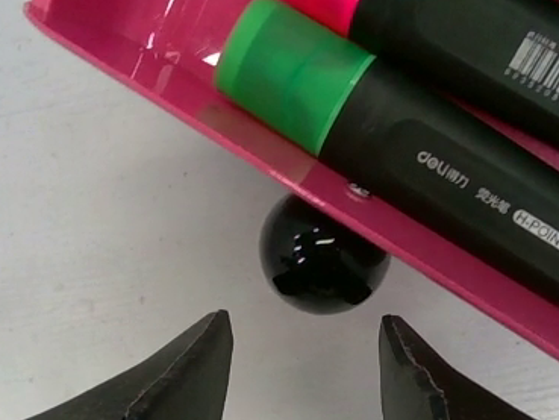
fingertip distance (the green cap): 6.2 cm
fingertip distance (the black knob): 2.7 cm
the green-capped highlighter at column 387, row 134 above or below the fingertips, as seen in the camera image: above
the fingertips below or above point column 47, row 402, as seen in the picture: above
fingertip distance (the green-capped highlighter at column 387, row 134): 5.2 cm
